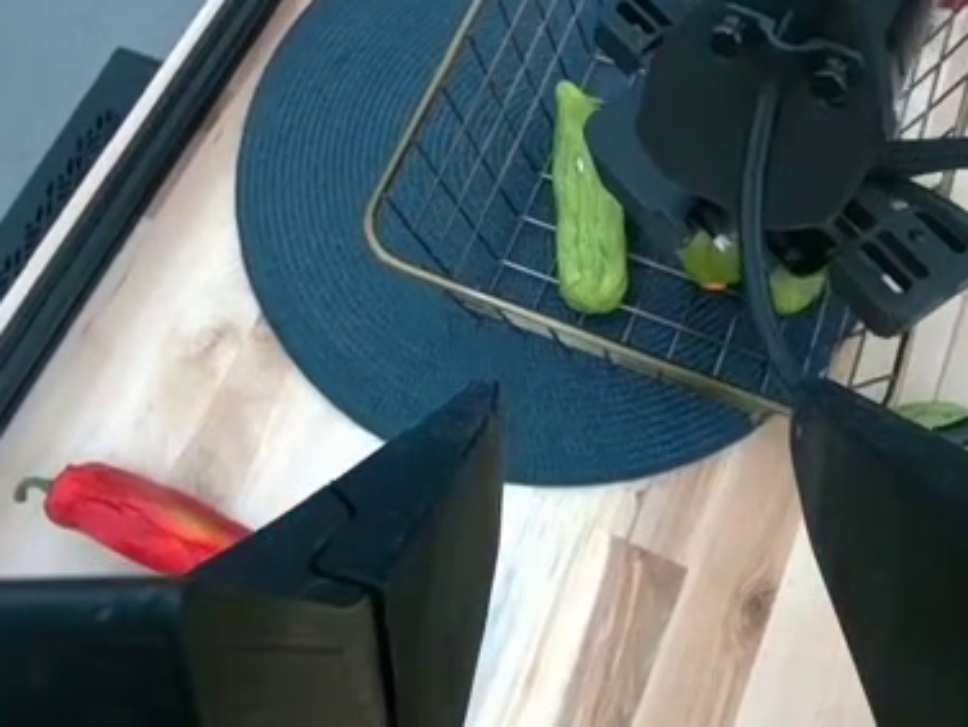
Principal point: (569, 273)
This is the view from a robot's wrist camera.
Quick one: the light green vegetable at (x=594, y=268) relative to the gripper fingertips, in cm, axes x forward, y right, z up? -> [31.1, 0.2, 2.2]
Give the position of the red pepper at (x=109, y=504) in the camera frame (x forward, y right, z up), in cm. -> [39.5, -22.1, -11.0]
